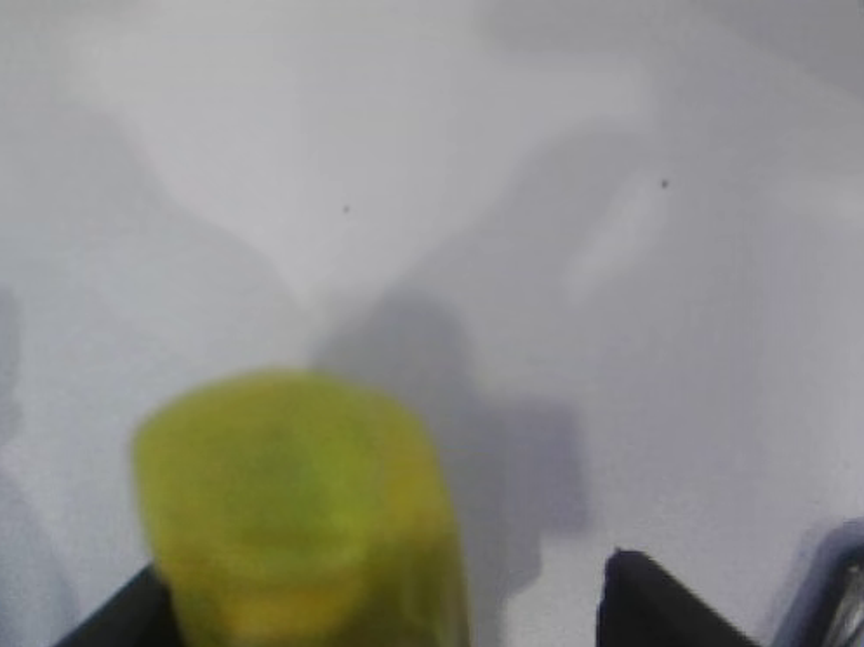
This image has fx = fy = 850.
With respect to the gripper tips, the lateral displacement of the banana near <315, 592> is 1 centimeter left.
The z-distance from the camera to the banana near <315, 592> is 10 centimeters.
